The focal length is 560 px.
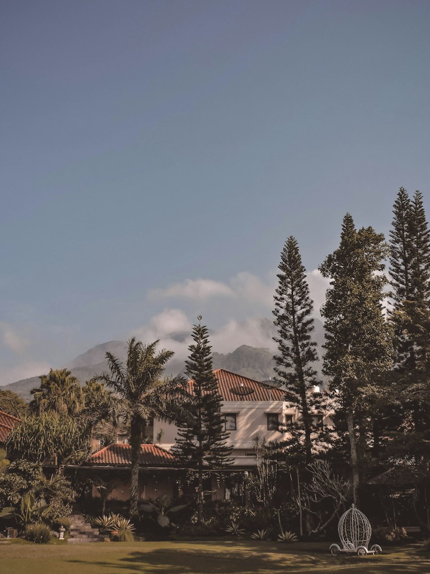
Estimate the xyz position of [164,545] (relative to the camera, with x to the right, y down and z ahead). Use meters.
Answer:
(-1.90, 9.75, 21.39)

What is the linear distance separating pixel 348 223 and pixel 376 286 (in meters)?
3.73

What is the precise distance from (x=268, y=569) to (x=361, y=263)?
1669 centimetres

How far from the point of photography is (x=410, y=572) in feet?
48.9

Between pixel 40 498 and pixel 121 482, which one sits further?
pixel 121 482

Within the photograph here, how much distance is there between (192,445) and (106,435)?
1217cm

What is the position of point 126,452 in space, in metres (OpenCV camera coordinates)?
(-5.02, 9.41, 32.07)

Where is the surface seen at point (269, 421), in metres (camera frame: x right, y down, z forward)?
(3.62, 9.04, 38.09)

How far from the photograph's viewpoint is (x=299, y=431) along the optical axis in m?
31.9

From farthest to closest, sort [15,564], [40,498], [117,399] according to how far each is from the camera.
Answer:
[117,399] > [40,498] > [15,564]

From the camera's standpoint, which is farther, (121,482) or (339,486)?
(121,482)

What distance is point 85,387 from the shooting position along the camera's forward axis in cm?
3951

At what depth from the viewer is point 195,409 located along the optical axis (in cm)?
3025

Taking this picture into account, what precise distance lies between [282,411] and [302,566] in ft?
70.7

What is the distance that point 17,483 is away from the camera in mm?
22371

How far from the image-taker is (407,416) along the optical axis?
2867 cm

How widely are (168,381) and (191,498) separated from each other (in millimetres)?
5930

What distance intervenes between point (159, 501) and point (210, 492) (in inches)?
149

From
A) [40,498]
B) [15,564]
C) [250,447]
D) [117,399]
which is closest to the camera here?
[15,564]

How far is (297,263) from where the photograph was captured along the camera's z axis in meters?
32.8

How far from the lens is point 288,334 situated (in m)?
31.8

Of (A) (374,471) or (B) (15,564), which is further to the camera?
(A) (374,471)

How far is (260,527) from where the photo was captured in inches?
1003
